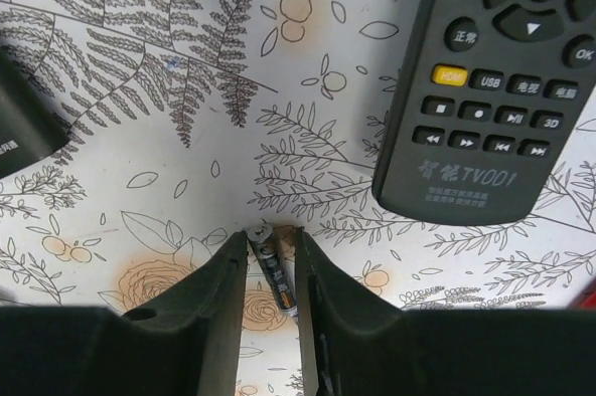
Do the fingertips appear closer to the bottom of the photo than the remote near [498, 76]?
yes
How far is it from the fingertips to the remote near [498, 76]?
91 mm
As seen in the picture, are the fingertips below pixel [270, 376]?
no
